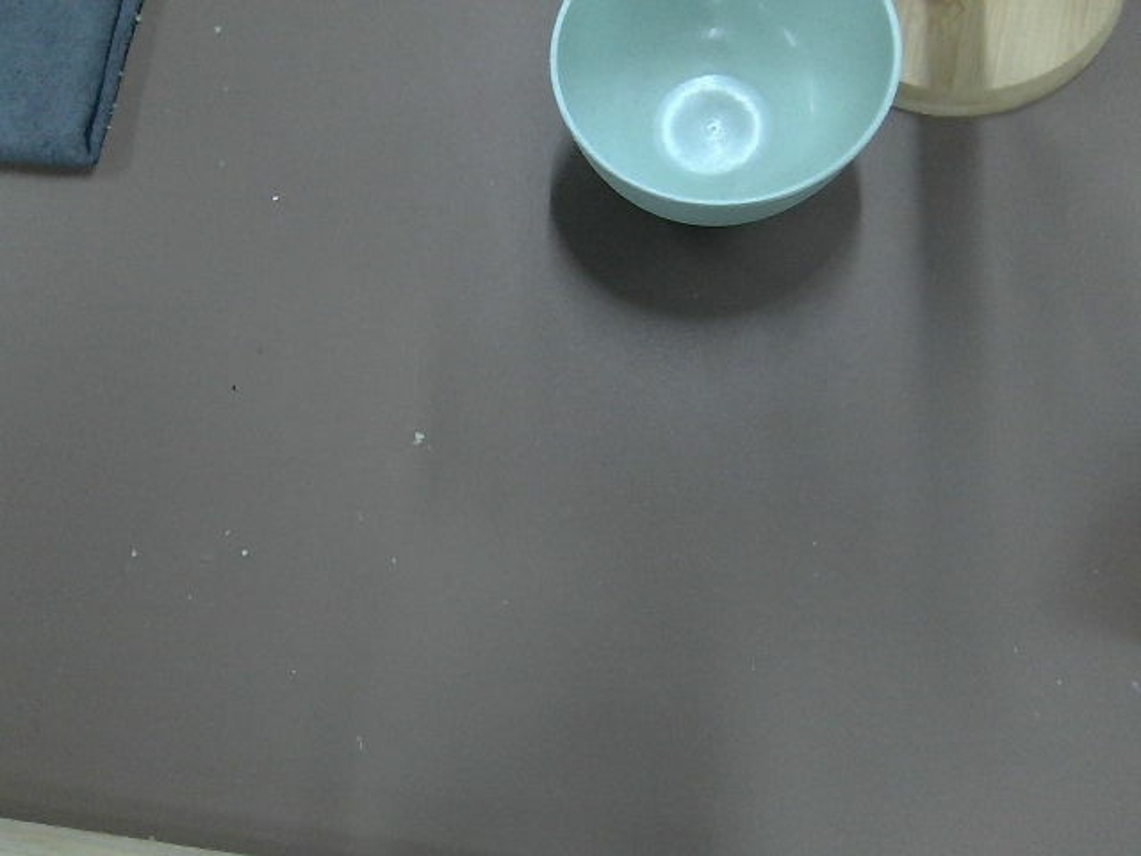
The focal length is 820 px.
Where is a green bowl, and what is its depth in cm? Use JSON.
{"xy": [715, 111], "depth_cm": 36.7}
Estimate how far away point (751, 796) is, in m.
0.312
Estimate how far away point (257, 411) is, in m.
0.366
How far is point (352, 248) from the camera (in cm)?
37.9
